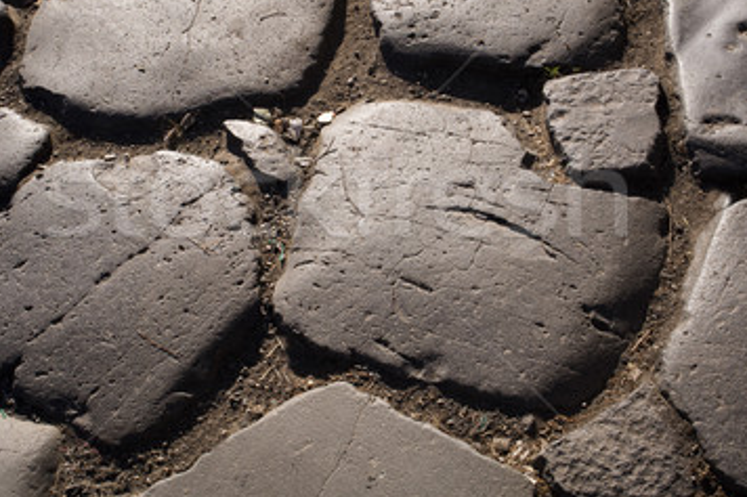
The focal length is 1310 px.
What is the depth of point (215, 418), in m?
1.800
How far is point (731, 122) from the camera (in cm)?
193.0
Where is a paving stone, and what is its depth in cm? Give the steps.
Location: (464, 261)
Endpoints: (301, 204), (634, 317)
Apparent size = √((634 - 301)² + (317 - 204)²) = 352 px
True size ≈ 50.0 cm
Distance from the camera = focal length · true size / apparent size = 1310 · 50.0 / 352 = 186.1 cm
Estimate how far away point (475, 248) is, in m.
1.868
